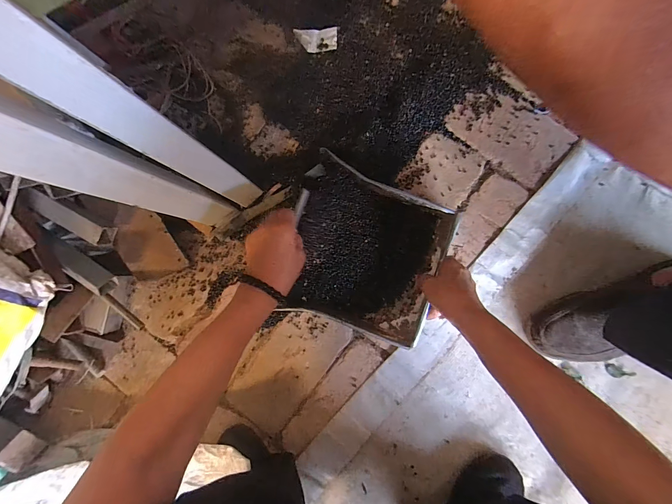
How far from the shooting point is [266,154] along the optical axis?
54.3cm

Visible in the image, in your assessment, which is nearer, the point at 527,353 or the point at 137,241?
the point at 527,353

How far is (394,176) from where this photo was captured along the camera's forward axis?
1.691ft

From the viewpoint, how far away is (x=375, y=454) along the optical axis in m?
0.505

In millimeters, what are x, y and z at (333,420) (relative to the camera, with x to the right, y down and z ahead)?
(-4, 276, 515)

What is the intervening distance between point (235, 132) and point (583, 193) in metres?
0.569

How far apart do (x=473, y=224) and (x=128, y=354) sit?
0.631 meters

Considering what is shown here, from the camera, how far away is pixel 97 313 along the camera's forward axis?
52.7 cm

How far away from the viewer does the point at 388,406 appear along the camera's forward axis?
0.501m

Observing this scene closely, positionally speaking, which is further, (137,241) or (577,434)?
(137,241)

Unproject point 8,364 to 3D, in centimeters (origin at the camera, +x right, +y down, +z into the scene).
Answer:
(-45.5, 15.6, 43.8)

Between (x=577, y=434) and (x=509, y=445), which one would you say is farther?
(x=509, y=445)

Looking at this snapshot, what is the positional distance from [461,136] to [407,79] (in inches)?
5.01

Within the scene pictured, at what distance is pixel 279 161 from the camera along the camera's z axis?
540 millimetres

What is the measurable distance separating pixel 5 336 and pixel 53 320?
56mm

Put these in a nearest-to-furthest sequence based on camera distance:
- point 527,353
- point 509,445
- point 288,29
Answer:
point 527,353 < point 509,445 < point 288,29

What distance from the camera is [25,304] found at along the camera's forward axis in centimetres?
41.4

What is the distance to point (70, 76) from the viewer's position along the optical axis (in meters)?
0.214

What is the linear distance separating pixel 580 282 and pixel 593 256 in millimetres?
43

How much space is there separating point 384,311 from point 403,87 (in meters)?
0.364

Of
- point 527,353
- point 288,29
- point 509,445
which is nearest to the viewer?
point 527,353

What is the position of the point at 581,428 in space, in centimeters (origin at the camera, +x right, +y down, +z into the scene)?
(20.1, 14.4, 25.7)

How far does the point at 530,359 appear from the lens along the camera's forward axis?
30.3 centimetres
